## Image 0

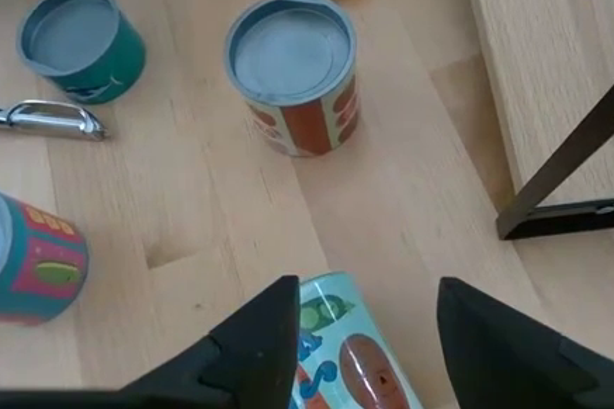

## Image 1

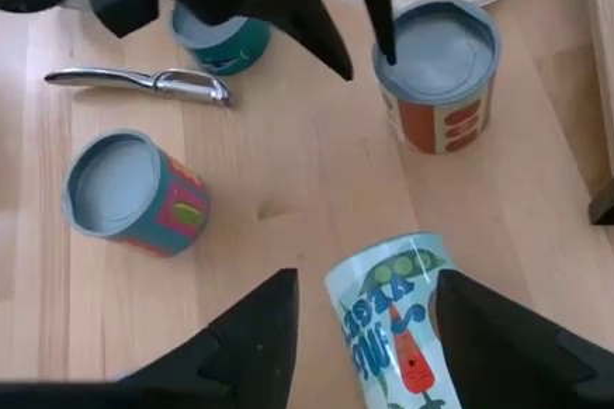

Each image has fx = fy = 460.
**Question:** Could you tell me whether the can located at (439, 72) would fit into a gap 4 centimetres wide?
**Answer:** nope

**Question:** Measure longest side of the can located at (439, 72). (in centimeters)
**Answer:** 8.1 centimetres

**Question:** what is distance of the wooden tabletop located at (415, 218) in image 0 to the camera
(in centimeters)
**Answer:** 24.3 centimetres

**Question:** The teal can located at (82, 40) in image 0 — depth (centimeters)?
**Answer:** 26.8 centimetres

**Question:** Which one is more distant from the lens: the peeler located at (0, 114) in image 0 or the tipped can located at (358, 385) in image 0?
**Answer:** the peeler

